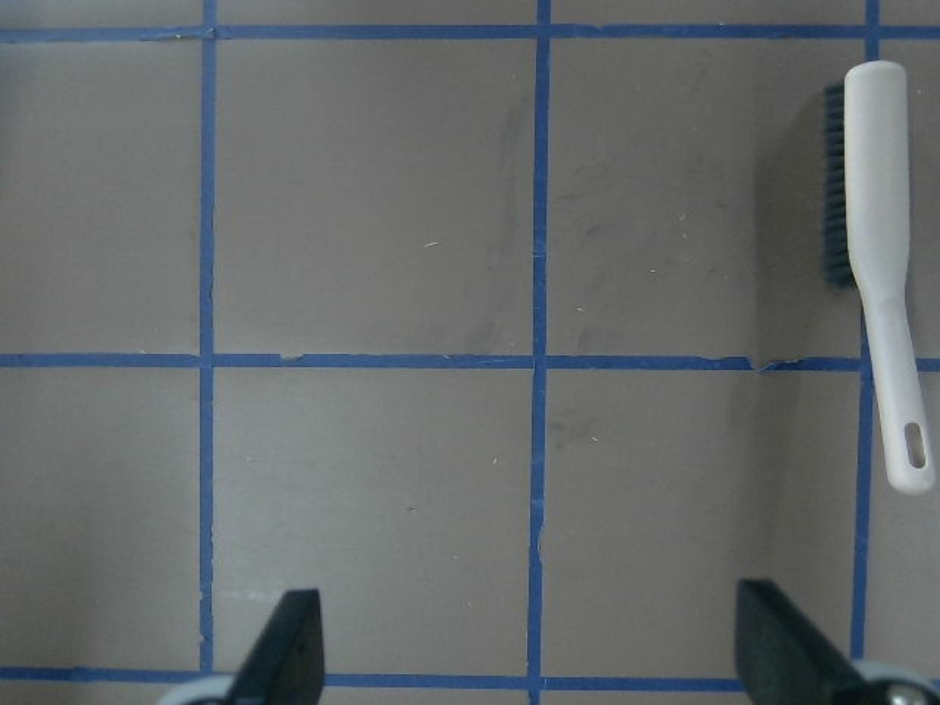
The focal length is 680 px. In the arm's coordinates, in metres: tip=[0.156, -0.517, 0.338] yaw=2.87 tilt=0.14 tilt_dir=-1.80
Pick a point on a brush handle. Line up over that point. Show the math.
Brush handle: at (876, 84)
Going straight down, the gripper lands at: (497, 448)
Error right in the image ≈ 0.247 m
Error up in the image ≈ 0.234 m
Image right, in the arm's axes = (cos(yaw), sin(yaw)) = (cos(2.87), sin(2.87)) = (-0.963, 0.268)
Image up, in the arm's axes = (-sin(yaw), cos(yaw)) = (-0.268, -0.963)
Move = error right × image right + error up × image up = 0.247 × (-0.963, 0.268) + 0.234 × (-0.268, -0.963) = (-0.301, -0.159) m
Target = tip + move = (0.156, -0.517) + (-0.301, -0.159) = (-0.145, -0.676) m
Length of the move = √((-0.301)² + (-0.159)²) = 0.340 m
Already lined up (within 0.02 m)? 0.340 ≥ 0.02, so no
